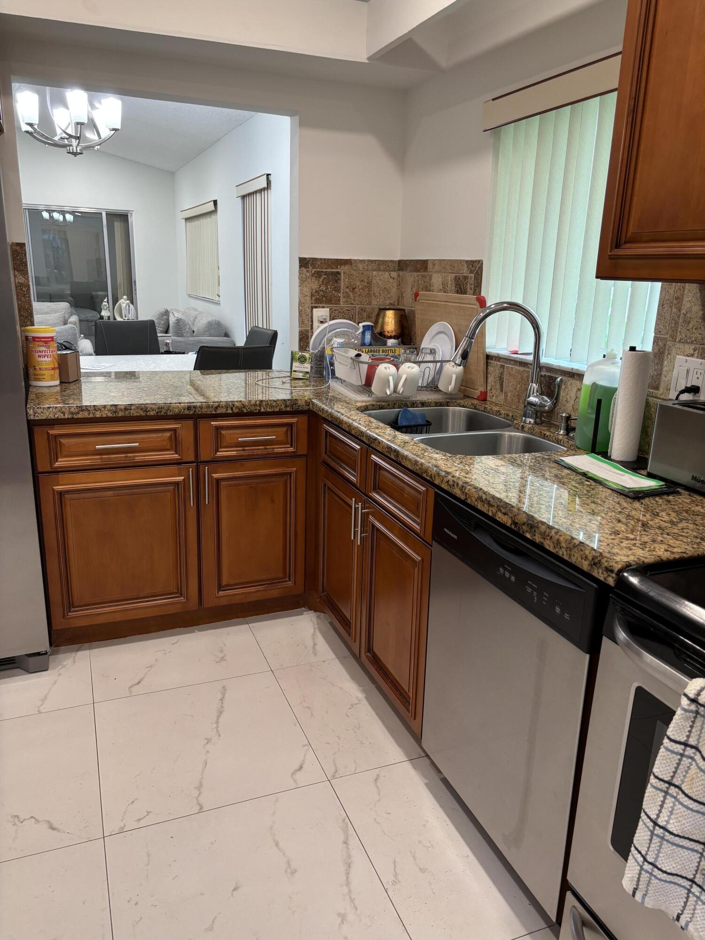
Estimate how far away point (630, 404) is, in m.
1.82
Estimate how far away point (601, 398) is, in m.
1.98
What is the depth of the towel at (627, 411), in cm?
185.9
